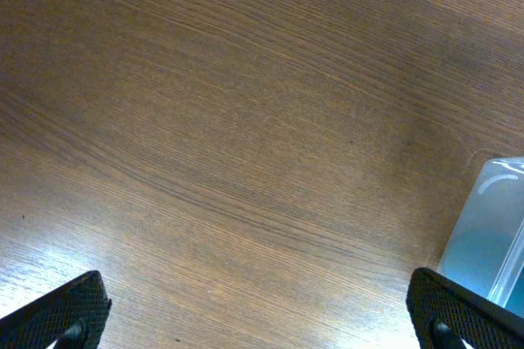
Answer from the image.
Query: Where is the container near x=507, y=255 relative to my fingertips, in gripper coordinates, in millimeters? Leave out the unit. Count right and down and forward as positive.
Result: 167, 69, 95
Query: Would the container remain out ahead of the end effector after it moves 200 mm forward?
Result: No
